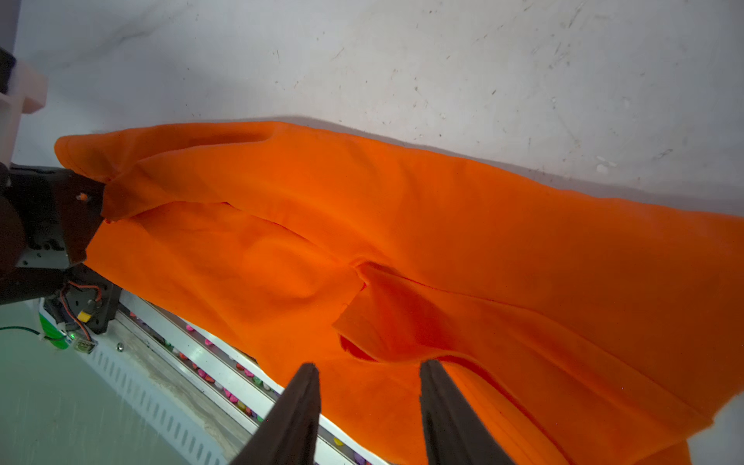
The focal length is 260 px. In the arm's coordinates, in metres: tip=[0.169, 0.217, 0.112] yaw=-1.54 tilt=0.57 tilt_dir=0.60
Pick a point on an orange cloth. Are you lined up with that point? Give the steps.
Orange cloth: pixel (308, 239)
Where the gripper would land: (414, 304)
Gap right in the image ≈ -0.078 m
Gap up in the image ≈ 0.042 m
Image right, in the arm's axes = (cos(yaw), sin(yaw)) = (cos(-1.54), sin(-1.54)) = (0.031, -1.000)
Image up, in the arm's axes = (-sin(yaw), cos(yaw)) = (1.000, 0.031)
Move = gap right × image right + gap up × image up = -0.078 × (0.031, -1.000) + 0.042 × (1.000, 0.031) = (0.040, 0.079) m
Goal = tip + move = (0.169, 0.217) + (0.040, 0.079) = (0.209, 0.296) m
Length of the move = √(0.040² + 0.079²) = 0.089 m
Lined up (within 0.02 m)? 0.089 ≥ 0.02, so no
